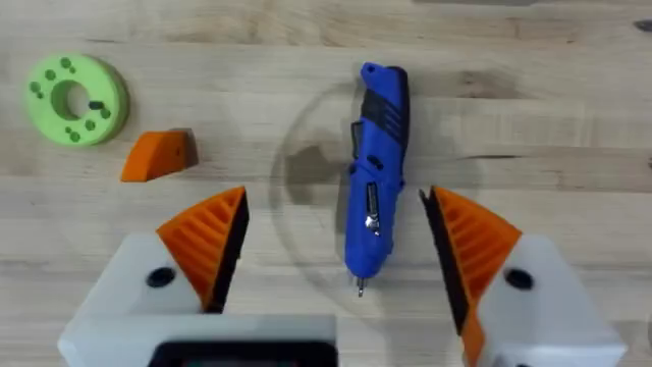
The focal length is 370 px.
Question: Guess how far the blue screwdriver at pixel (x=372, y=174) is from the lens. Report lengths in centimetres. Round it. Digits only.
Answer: 34

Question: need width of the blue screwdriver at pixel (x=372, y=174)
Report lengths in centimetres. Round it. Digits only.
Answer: 5

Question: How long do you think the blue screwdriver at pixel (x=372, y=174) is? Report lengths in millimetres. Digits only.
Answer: 197

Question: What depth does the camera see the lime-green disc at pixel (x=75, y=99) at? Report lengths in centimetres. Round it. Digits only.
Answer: 37

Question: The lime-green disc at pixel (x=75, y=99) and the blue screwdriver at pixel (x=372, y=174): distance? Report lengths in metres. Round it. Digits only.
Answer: 0.30

